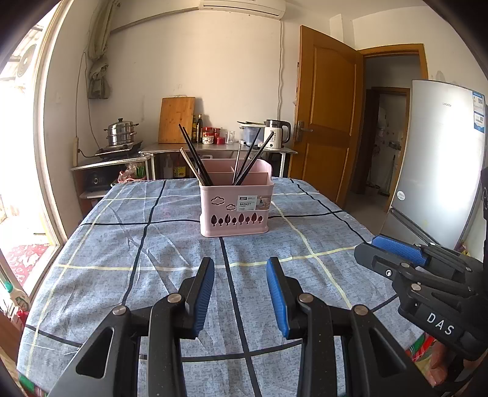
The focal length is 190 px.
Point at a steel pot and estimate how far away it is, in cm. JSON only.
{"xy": [121, 132], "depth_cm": 115.4}
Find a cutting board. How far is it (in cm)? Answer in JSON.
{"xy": [178, 109], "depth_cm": 142.5}
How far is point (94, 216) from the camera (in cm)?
40.2
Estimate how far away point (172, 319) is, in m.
0.064
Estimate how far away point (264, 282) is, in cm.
28.4
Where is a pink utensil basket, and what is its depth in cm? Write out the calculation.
Pixel: (231, 210)
Opposite edges: (200, 198), (271, 198)
Apparent span = 271 - 200 = 71 px
True span ≈ 14.1 cm
Distance from the camera = focal length · true span / apparent span = 190 · 14.1 / 71 = 37.7 cm
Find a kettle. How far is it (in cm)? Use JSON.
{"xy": [273, 126], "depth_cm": 130.9}
